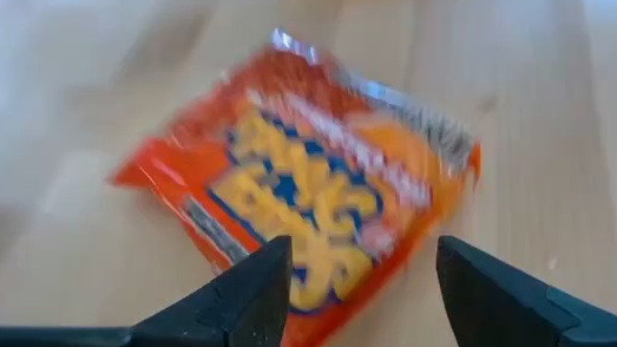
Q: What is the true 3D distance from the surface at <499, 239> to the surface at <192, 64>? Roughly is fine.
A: I'd say 21 centimetres.
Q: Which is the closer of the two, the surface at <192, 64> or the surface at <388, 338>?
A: The surface at <388, 338>, by the look of it.
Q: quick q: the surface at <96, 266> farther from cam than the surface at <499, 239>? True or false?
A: true
